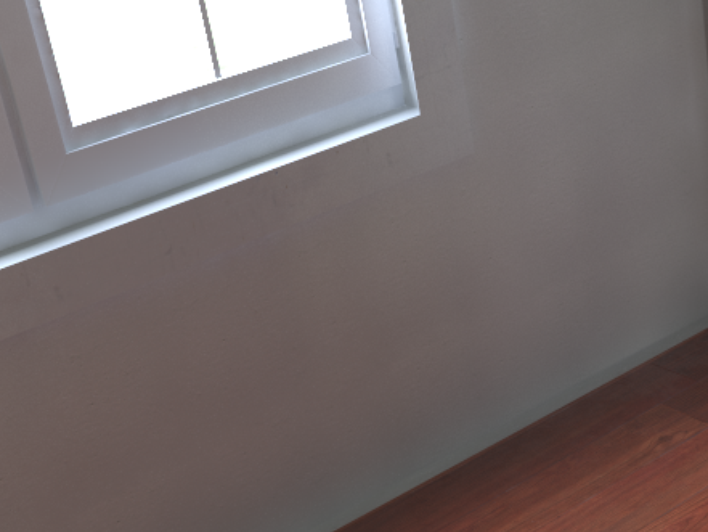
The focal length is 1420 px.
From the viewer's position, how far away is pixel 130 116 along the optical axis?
2.41 m

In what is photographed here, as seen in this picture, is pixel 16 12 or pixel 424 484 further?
pixel 424 484

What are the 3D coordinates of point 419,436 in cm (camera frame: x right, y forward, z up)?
(13, 281, -34)

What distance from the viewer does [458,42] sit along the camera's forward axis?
2.65 meters

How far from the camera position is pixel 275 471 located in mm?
2637

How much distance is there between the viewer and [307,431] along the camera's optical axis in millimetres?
2659

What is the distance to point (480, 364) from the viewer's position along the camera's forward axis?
2.86 metres

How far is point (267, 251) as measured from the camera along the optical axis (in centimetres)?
252

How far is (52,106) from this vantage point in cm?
232

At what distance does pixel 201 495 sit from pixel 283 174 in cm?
59

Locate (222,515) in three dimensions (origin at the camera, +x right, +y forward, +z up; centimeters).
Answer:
(-23, 260, -45)

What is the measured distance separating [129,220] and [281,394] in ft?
1.49

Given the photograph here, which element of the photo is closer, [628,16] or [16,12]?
[16,12]

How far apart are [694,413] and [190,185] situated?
3.61 ft

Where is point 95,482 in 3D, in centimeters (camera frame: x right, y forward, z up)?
(-43, 244, -36)

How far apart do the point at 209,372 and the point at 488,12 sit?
0.85 m

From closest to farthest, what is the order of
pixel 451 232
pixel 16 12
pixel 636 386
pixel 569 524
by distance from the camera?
pixel 16 12 → pixel 569 524 → pixel 451 232 → pixel 636 386

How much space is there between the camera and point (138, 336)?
2420mm

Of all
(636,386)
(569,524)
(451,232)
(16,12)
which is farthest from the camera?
(636,386)

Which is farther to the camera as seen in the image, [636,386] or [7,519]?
[636,386]

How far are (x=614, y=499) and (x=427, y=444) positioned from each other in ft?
1.38

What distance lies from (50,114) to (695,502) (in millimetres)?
1297

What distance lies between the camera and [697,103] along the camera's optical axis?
3043 mm
